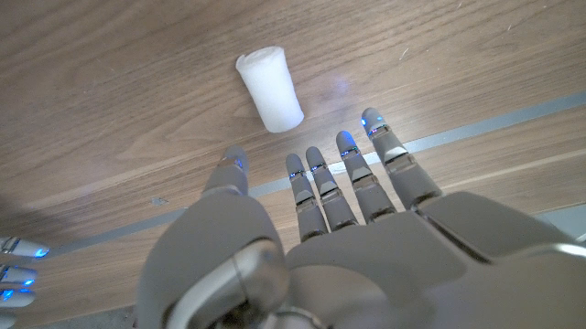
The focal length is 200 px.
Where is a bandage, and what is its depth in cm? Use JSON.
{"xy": [270, 89], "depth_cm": 14.3}
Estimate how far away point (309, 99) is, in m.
0.18
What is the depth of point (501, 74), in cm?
18.6
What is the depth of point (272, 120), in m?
0.16
